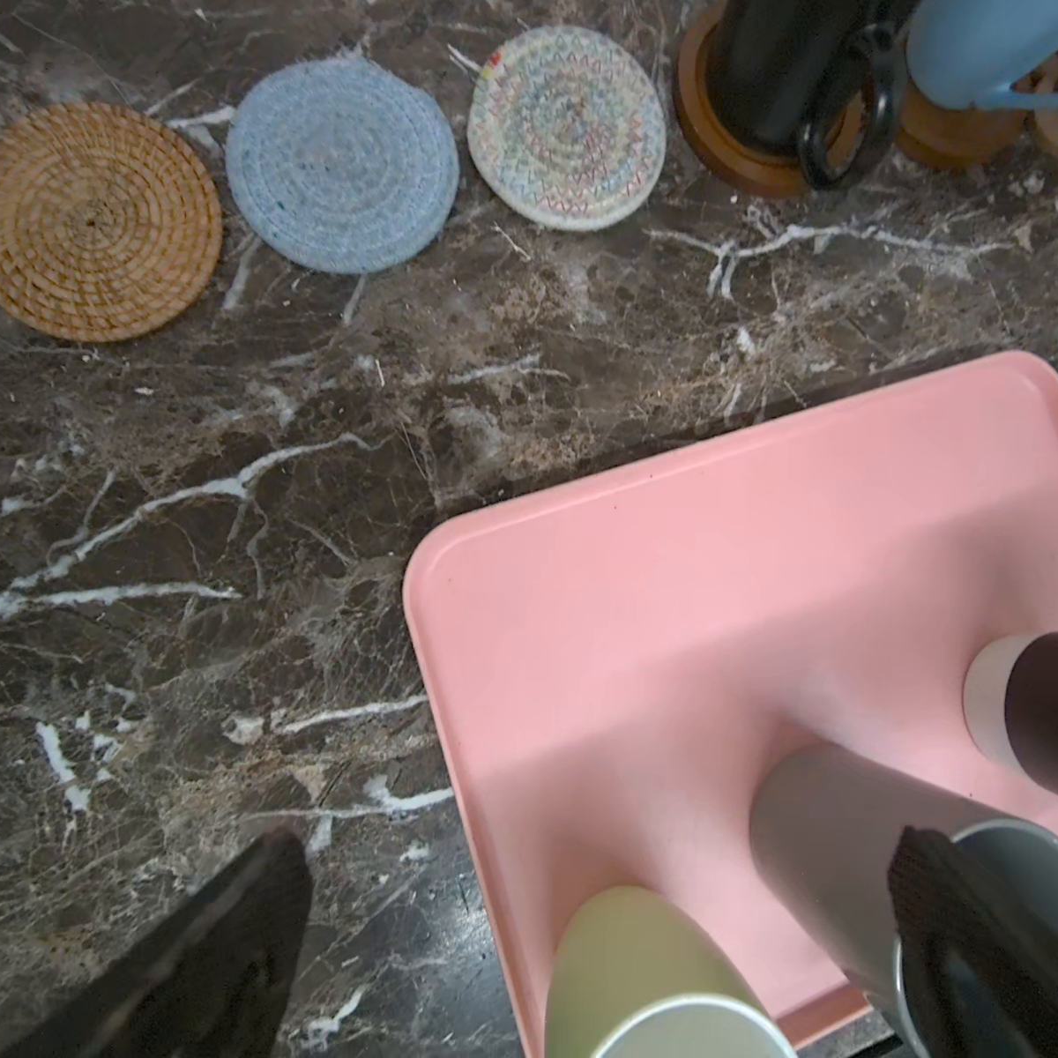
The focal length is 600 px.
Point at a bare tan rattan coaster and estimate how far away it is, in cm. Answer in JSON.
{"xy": [88, 219], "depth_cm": 27.2}
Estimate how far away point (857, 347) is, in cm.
33.6
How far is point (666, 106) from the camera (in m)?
0.333
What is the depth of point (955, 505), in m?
0.333
